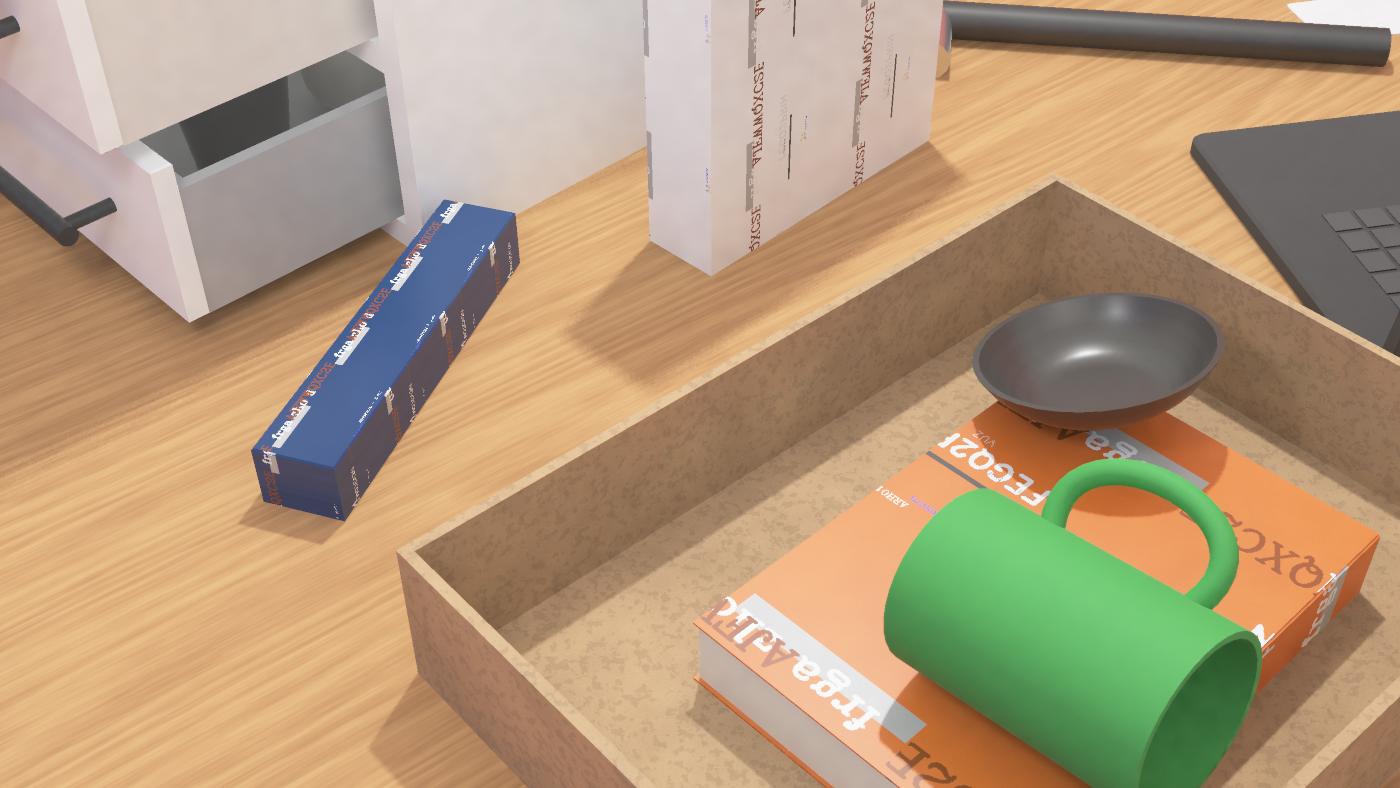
The actual distance between the hammer at 1160,34 and the mug at 1079,632 is close to twenty-four inches.
The scene depth at the hammer at 1160,34 is forty-two inches.
The front-to-back separation from the mug at 1079,632 back to point 1274,111 is eighteen inches.
The box at 386,362 lies at roughly thirty-two inches from the camera.
